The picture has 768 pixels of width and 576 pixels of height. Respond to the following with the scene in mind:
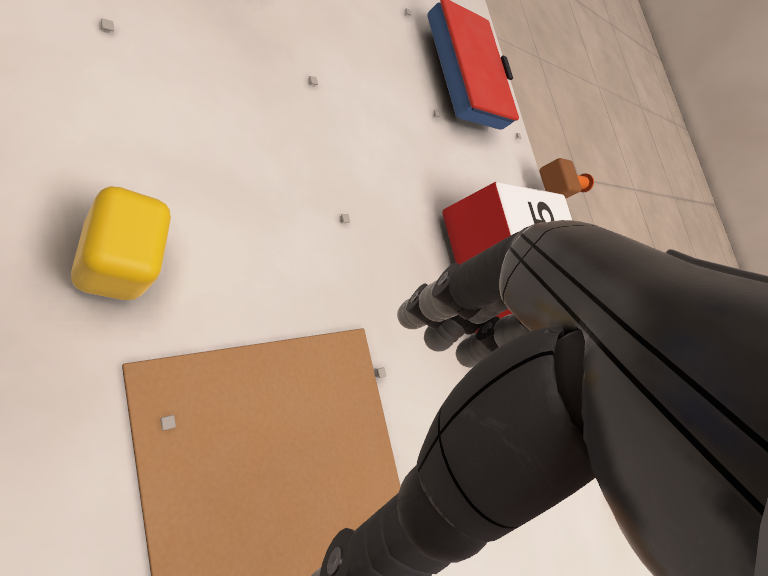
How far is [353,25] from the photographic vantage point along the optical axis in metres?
0.789

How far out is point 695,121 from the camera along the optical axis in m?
2.060

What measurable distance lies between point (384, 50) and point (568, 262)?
837 mm

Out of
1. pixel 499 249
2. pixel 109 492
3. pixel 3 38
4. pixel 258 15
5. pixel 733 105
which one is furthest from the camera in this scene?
pixel 733 105

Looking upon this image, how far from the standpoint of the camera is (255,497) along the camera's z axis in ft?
1.546

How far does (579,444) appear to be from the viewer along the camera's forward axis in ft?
0.233

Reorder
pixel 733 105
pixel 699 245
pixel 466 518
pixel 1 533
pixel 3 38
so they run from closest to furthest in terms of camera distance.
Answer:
1. pixel 466 518
2. pixel 1 533
3. pixel 3 38
4. pixel 699 245
5. pixel 733 105

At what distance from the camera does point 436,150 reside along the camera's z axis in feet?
2.742

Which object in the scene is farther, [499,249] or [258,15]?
[258,15]

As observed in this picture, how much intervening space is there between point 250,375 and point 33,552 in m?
0.216

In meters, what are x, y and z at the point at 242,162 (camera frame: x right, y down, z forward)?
(-0.169, -0.150, 0.578)

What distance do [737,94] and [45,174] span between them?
239.2 cm

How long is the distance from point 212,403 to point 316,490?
146 mm

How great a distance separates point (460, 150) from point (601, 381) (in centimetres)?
86.8

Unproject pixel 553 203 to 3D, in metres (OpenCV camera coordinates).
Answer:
(0.284, -0.141, 0.809)

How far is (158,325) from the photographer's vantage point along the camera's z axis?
0.464 m

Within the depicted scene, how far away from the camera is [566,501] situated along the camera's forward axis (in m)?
0.785

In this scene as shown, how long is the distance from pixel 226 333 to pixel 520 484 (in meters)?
0.468

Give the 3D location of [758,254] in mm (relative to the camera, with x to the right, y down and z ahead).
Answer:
(1492, -133, 1926)

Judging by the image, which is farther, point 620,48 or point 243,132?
point 620,48

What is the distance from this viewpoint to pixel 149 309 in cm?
46.3

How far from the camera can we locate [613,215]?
1.300 meters

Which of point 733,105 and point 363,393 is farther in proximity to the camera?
point 733,105
